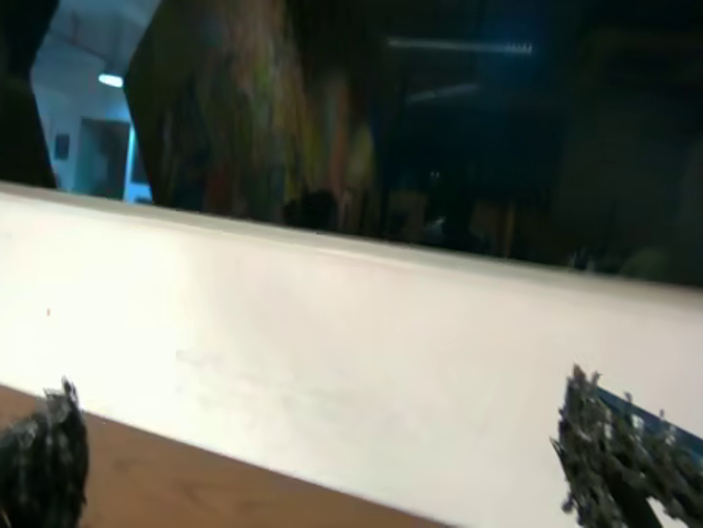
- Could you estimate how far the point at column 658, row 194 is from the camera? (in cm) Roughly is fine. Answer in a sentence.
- From the viewpoint of this photo, the point at column 658, row 194 is 65 centimetres away.
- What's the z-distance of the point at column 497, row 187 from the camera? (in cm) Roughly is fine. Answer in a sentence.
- Seen from the camera, the point at column 497, row 187 lies at a depth of 69 centimetres.
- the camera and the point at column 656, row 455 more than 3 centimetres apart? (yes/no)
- Yes.
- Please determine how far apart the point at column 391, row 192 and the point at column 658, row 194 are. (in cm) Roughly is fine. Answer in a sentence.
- The point at column 391, row 192 and the point at column 658, row 194 are 35 centimetres apart.
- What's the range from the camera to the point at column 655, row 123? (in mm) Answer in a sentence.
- Measured from the camera, the point at column 655, row 123 is 647 millimetres away.
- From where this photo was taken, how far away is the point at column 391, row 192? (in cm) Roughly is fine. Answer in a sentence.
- The point at column 391, row 192 has a depth from the camera of 72 centimetres.
